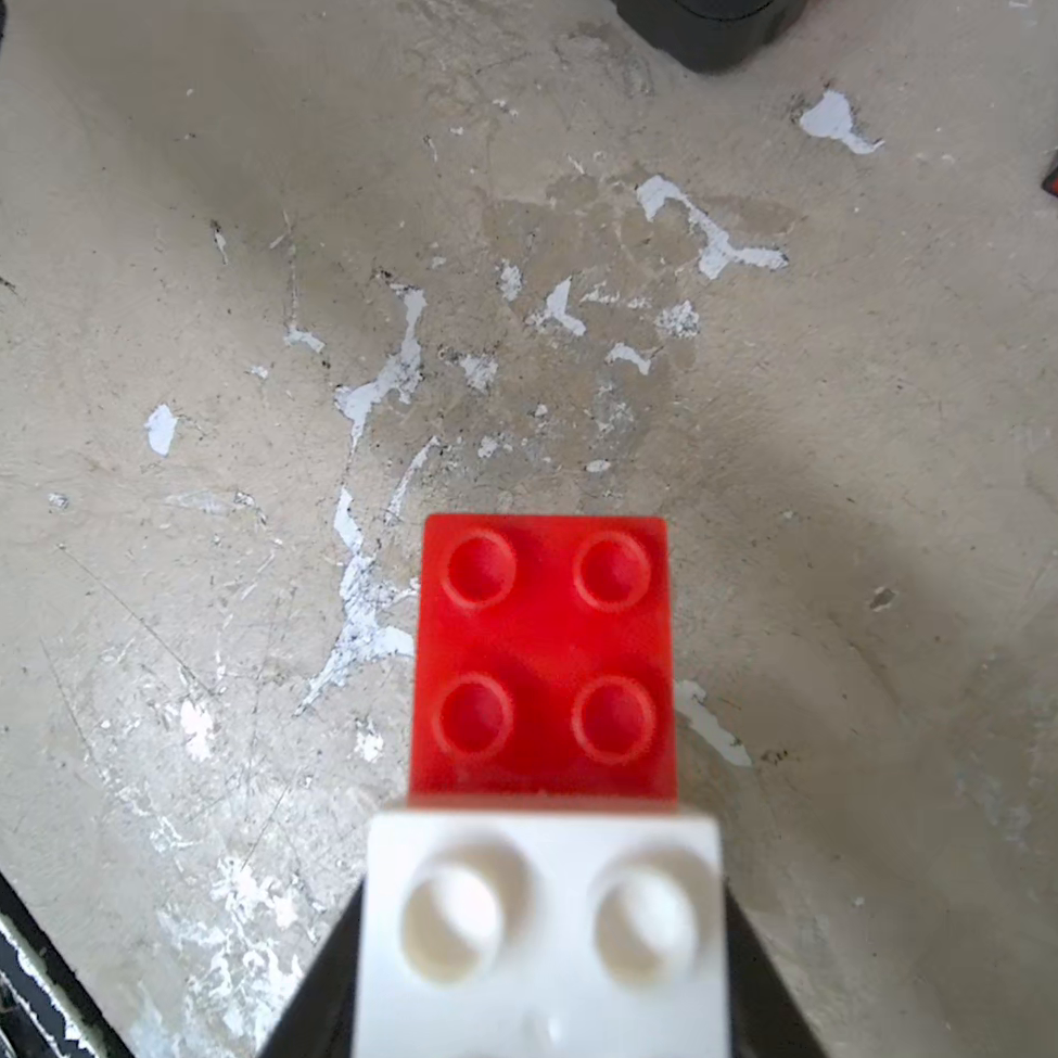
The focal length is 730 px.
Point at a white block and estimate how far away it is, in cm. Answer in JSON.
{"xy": [545, 952], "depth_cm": 6.4}
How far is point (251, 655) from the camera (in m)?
0.246
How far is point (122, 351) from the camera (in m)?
0.276
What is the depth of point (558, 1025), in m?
0.062
